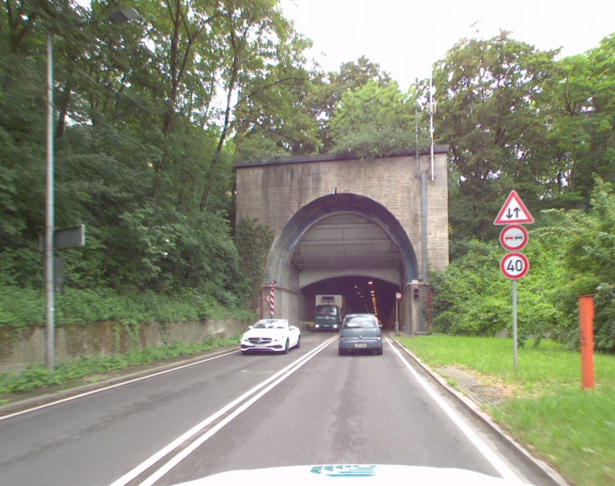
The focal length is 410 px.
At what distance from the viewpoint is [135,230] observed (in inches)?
608

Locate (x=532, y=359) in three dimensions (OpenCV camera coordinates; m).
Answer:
(5.48, 2.75, 9.16)

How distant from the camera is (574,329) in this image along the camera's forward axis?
12.4 m

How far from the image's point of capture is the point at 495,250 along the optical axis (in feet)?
89.1

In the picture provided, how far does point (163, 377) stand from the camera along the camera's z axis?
10296 millimetres

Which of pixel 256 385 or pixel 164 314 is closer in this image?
pixel 256 385

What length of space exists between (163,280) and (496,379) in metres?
18.6

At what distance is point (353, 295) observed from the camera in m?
64.6

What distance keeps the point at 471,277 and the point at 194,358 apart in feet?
62.7

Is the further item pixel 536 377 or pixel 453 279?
pixel 453 279

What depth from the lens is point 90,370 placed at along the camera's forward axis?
10078 mm

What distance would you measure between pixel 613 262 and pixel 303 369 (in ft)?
33.6

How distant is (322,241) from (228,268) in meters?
9.14

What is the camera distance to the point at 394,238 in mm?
31400

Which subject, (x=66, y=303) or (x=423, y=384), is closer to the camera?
(x=423, y=384)

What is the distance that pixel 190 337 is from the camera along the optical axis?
18220 millimetres

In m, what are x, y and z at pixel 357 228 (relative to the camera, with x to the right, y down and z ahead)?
(4.29, -1.13, 34.06)

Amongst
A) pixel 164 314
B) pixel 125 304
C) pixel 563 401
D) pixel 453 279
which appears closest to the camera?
pixel 563 401

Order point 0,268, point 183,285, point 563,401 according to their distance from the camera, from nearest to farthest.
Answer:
1. point 563,401
2. point 0,268
3. point 183,285

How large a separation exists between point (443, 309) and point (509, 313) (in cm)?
536

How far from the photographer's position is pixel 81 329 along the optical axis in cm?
1162

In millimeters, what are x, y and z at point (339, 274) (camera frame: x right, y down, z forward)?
(3212, 2998, 38697)

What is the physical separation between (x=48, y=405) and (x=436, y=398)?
689cm
